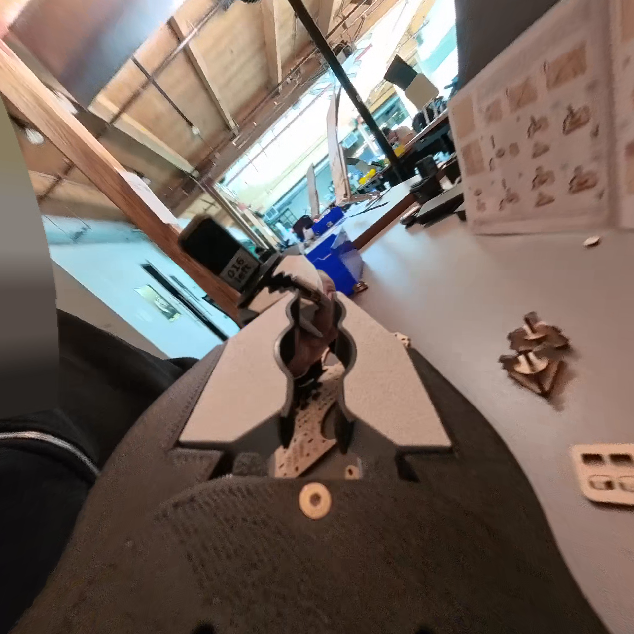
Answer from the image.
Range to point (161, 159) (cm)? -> I'd estimate 473.9 cm.
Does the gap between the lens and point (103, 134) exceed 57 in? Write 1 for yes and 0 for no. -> 1
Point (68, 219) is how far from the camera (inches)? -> The depth is 148.8 in.
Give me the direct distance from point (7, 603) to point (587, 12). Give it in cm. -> Around 50.6 cm, point to point.
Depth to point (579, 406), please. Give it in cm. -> About 14.3 cm from the camera.
